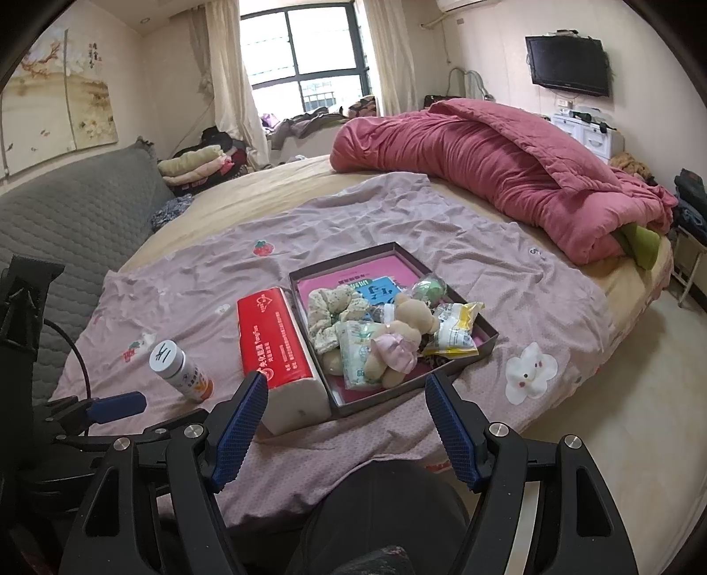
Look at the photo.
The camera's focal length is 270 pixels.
How far would I have to move to get from the white-capped pill bottle at (177, 369) to the dark shallow box at (485, 339) in a straight line, in millimeters? 417 mm or so.
What's the distance from my viewpoint to the red tissue pack at (276, 341), in millimeters? Depth: 300 mm.
What's the as-the-crow-flies distance from the surface at (412, 151) to the pink dress at (400, 341), in millimeters? Around 943 mm, point to point.
What's the depth of the surface at (209, 454) in this frame, in millimeters? Roughly 67 mm.
Give me the range from the camera to the green ball at (431, 287). Give it in millimeters. 396 mm or so.
distance from camera to the floral scrunchie at (336, 305), in millimeters? Estimated at 369 mm.
